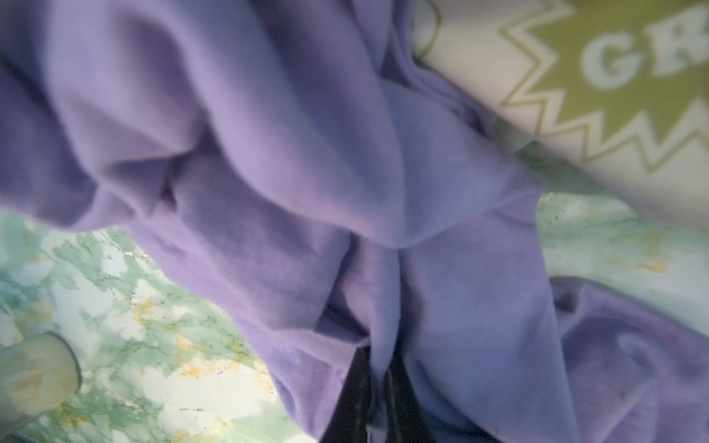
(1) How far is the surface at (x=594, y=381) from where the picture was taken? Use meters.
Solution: 0.095 meters.
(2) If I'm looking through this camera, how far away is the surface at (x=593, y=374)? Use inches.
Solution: 3.8 inches.
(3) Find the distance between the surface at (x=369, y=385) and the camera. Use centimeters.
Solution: 7.0 centimeters.
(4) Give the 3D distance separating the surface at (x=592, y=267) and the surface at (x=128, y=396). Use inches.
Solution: 14.1 inches.
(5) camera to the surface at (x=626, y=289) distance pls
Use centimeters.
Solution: 10.3 centimeters.
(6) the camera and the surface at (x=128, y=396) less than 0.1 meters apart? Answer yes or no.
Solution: No.
